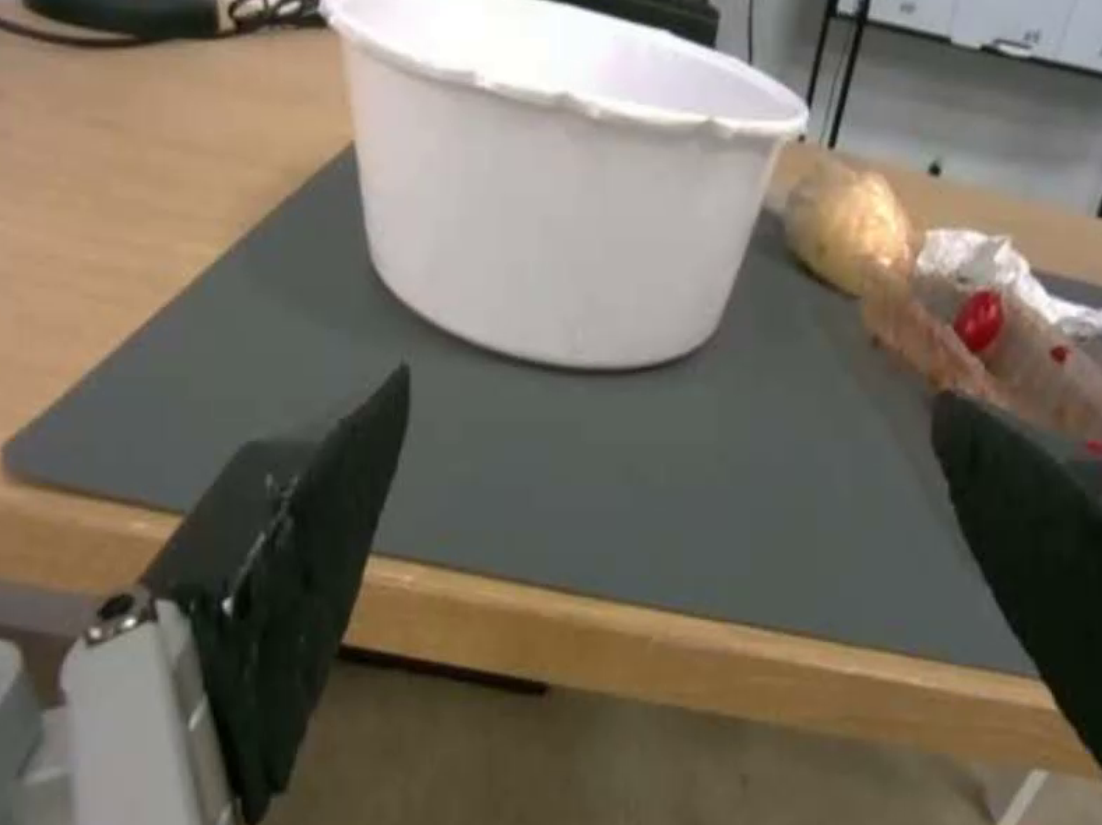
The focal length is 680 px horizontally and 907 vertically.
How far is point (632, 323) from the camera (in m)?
0.299
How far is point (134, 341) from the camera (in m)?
0.264
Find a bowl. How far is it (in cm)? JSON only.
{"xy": [560, 186], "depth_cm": 26.1}
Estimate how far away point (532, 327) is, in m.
0.294
